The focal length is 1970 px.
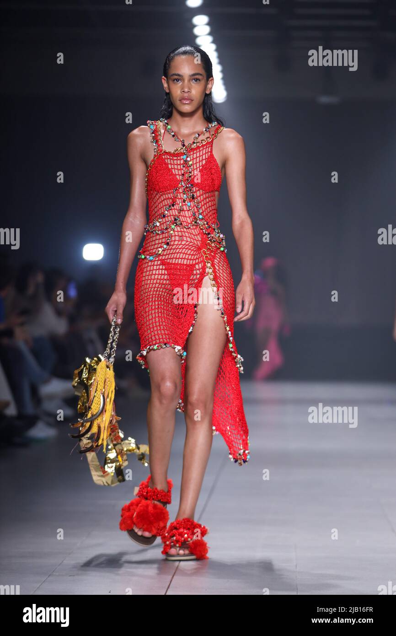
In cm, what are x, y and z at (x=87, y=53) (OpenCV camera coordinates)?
(-118, -283, 2111)

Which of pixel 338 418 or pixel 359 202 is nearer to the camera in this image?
pixel 338 418

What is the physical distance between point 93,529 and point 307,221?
2106 cm

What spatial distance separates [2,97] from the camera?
21.9m

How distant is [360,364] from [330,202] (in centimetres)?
229

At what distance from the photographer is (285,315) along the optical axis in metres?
26.9

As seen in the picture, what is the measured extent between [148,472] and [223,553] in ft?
10.8

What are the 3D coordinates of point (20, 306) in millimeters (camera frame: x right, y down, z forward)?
(-1088, -72, 12109)

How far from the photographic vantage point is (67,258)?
22031 millimetres

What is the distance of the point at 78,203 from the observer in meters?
22.7

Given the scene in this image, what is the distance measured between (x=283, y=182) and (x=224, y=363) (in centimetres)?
2112

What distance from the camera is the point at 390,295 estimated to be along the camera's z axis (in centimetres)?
2698

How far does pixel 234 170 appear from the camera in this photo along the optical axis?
5648mm

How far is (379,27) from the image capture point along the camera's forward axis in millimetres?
19094

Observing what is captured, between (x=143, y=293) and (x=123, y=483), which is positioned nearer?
(x=143, y=293)

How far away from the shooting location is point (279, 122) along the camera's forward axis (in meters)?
25.9

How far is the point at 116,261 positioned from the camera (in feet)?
71.6

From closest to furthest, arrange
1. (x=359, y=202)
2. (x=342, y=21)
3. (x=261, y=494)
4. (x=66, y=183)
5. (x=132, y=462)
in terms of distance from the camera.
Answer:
1. (x=261, y=494)
2. (x=132, y=462)
3. (x=342, y=21)
4. (x=66, y=183)
5. (x=359, y=202)

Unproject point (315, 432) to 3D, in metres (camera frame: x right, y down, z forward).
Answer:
(0.73, 0.72, 12.33)

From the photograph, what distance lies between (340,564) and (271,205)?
21.9 m

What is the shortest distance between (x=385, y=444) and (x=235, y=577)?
616 cm

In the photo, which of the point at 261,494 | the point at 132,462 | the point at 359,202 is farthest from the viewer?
the point at 359,202
